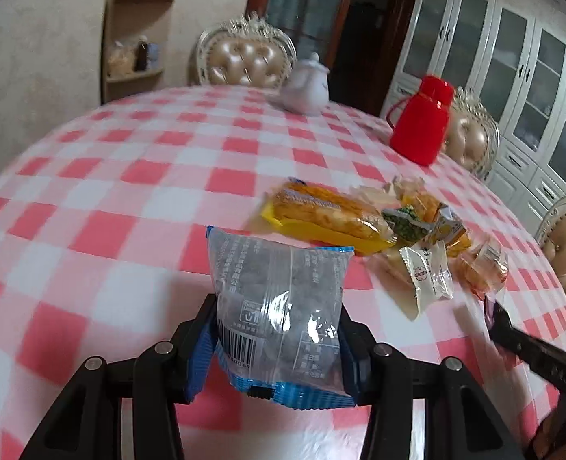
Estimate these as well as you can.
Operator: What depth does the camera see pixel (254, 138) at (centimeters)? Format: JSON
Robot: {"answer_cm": 40.3}
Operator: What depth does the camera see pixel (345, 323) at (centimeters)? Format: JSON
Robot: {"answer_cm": 9.3}
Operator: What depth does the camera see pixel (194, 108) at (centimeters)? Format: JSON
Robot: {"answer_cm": 48.3}
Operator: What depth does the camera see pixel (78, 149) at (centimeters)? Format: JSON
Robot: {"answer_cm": 27.9}
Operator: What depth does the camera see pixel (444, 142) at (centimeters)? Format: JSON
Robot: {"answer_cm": 98.5}
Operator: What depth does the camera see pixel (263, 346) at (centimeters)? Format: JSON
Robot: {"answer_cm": 8.5}
